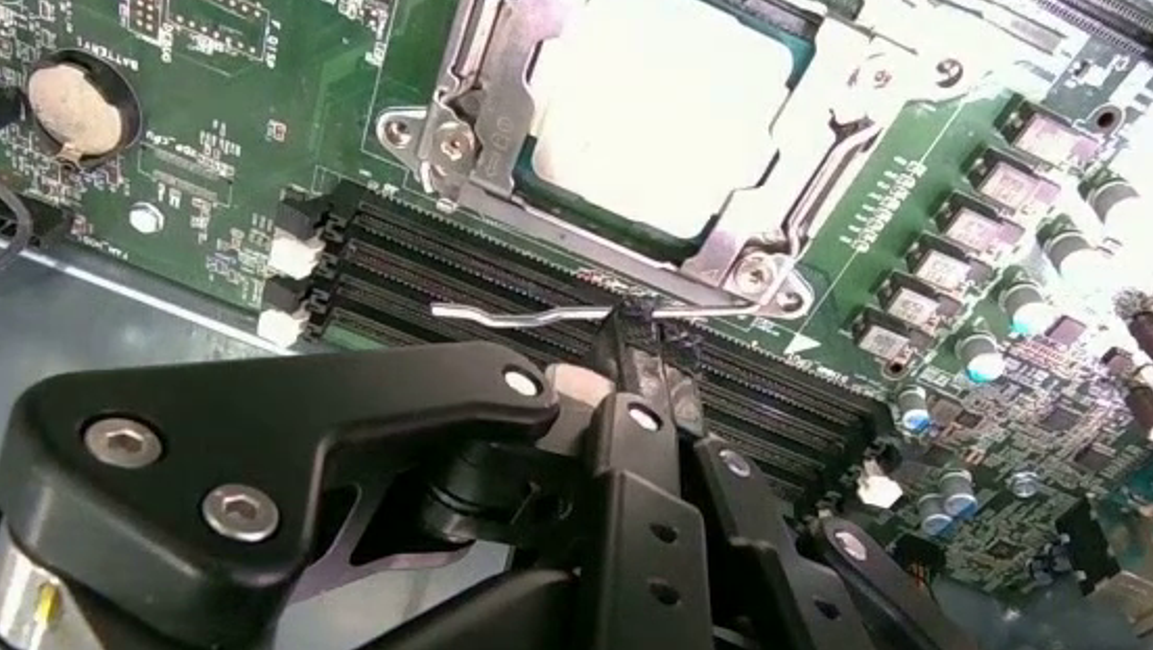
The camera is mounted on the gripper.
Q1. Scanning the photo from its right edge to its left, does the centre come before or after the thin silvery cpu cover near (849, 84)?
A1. After

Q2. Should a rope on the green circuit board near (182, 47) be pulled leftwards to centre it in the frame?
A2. No

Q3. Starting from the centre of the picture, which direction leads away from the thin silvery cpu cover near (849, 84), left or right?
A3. Left

